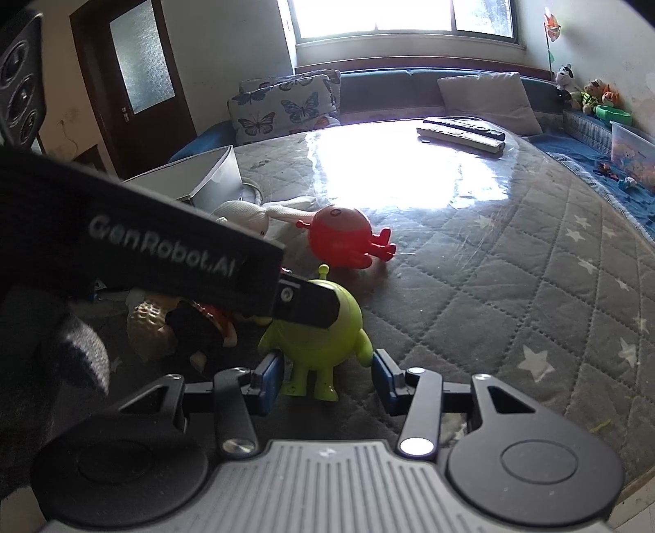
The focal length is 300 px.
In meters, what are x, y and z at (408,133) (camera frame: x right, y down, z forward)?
(0.147, -0.269, 0.486)

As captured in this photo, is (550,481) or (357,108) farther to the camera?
(357,108)

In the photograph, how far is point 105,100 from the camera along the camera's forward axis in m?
1.666

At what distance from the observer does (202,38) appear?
1.404m

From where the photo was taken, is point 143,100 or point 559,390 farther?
point 143,100

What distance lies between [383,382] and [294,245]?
0.183 meters

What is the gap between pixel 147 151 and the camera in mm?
2072

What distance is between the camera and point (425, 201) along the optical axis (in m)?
0.294

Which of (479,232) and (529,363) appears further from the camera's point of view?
(479,232)

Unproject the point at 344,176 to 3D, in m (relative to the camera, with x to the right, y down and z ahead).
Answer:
(0.022, -0.136, 0.370)

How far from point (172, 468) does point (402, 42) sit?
275.8 centimetres

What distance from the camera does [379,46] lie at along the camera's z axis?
1.873 m

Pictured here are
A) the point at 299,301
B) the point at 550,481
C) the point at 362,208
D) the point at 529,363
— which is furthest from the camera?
the point at 362,208

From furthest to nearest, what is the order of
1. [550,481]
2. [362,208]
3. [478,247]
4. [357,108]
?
[357,108]
[362,208]
[478,247]
[550,481]

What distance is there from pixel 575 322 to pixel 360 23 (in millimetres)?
2817

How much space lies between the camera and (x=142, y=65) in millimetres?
1689

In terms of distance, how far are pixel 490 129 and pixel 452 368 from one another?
19.23 inches

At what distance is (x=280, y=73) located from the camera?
1631 millimetres

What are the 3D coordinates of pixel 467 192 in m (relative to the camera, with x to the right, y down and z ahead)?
(0.155, -0.100, 0.298)

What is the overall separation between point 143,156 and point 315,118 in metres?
1.647

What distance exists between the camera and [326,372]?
13.6 centimetres

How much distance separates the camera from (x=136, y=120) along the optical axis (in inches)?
74.89

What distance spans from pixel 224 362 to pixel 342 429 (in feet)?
0.293
